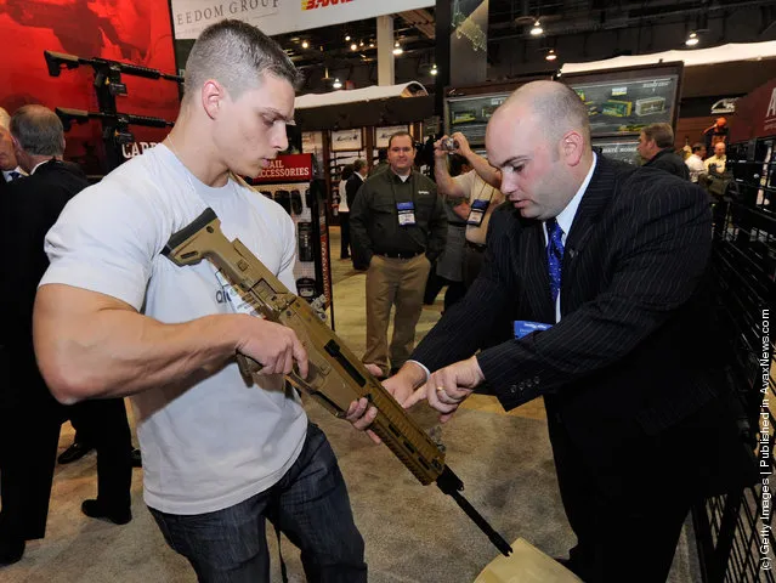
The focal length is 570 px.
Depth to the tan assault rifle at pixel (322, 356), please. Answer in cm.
The tan assault rifle at pixel (322, 356) has a depth from the camera of 105.0 cm.
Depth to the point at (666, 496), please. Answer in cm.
The point at (666, 496) has a depth from the camera of 122.5 cm.
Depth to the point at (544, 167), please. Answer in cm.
The point at (544, 167) has a depth from the camera of 112.5 cm.
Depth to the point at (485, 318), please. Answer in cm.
The point at (485, 318) has a depth from the camera of 140.7 cm.
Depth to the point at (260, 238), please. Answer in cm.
The point at (260, 238) has a depth from the camera of 109.0 cm.
